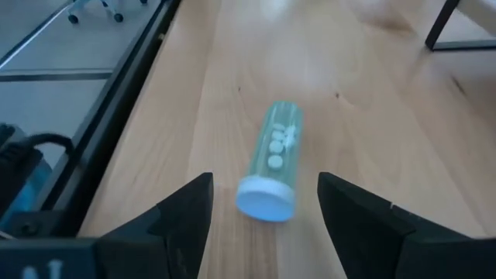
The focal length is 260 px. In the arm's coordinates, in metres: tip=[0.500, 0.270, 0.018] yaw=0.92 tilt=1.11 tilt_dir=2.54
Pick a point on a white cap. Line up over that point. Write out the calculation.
White cap: pixel (264, 202)
Spot straight below the gripper: (272, 183)
Gap right in the picture: about -0.005 m
Gap up in the picture: about -0.005 m
Picture right, in the arm's axes = (cos(yaw), sin(yaw)) = (cos(0.92), sin(0.92)) = (0.606, 0.796)
Picture up, in the arm's axes = (-sin(yaw), cos(yaw)) = (-0.796, 0.606)
Move = gap right * picture right + gap up * picture up = -0.005 * (0.606, 0.796) + (-0.005) * (-0.796, 0.606) = (0.001, -0.007) m
Target = tip + move = (0.500, 0.270) + (0.001, -0.007) = (0.501, 0.263) m
Distance to move = sqrt(0.001^2 + (-0.007)^2) = 0.007 m
Lined up already (within 0.02 m)? 0.007 < 0.02, so yes
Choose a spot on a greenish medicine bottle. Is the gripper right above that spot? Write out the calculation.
Greenish medicine bottle: pixel (273, 158)
Spot straight below the gripper: (272, 183)
Gap right in the picture: about 0.001 m
Gap up in the picture: about 0.016 m
Picture right, in the arm's axes = (cos(yaw), sin(yaw)) = (cos(0.92), sin(0.92)) = (0.606, 0.796)
Picture up, in the arm's axes = (-sin(yaw), cos(yaw)) = (-0.796, 0.606)
Move = gap right * picture right + gap up * picture up = 0.001 * (0.606, 0.796) + 0.016 * (-0.796, 0.606) = (-0.012, 0.010) m
Target = tip + move = (0.500, 0.270) + (-0.012, 0.010) = (0.488, 0.280) m
Distance to move = sqrt((-0.012)^2 + 0.010^2) = 0.016 m
Lined up (within 0.02 m)? 0.016 < 0.02, so yes
